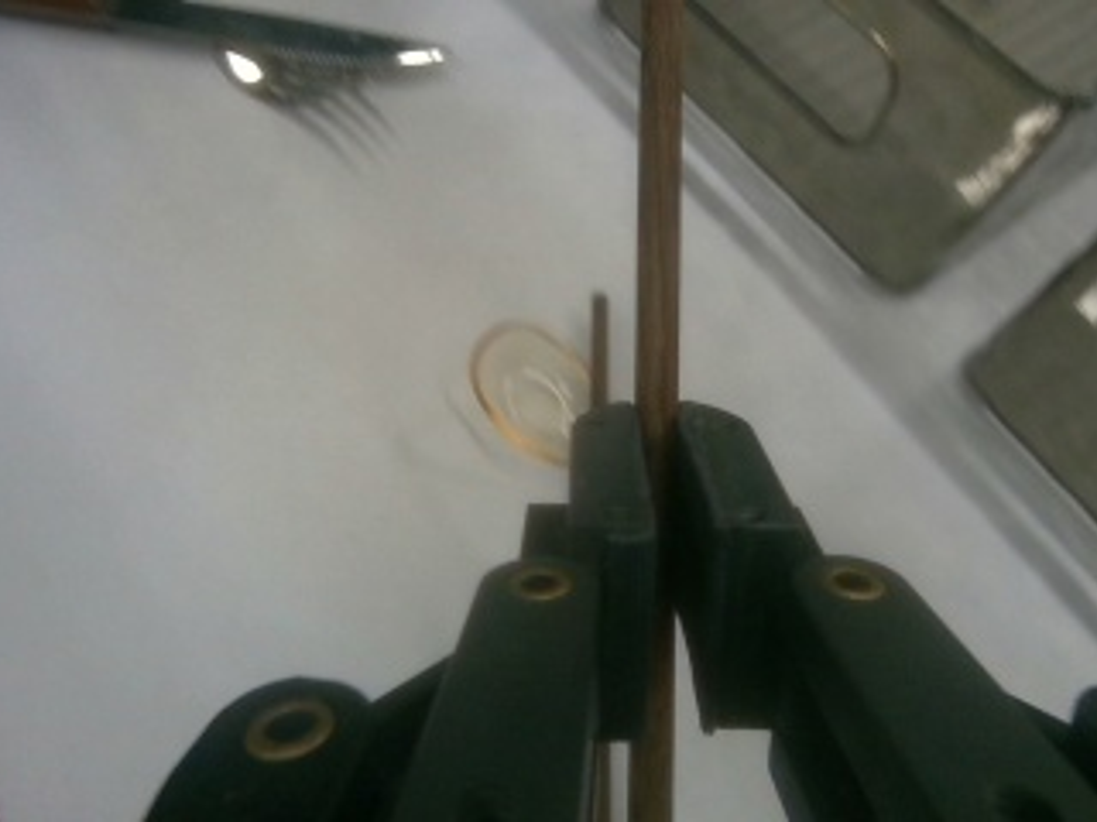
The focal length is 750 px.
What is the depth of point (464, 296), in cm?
20.8
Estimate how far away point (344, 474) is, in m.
0.185
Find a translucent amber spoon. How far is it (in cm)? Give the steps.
Location: (533, 392)
Endpoints: (504, 437), (555, 335)
Span in pixels = √((555 − 504)² + (437 − 335)²) = 114 px
True span ≈ 3.2 cm
Distance from the camera = focal length × true span / span in pixels = 750 × 3.2 / 114 = 21.1 cm
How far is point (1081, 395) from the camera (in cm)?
17.8
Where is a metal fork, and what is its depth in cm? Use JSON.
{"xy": [313, 80], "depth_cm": 23.4}
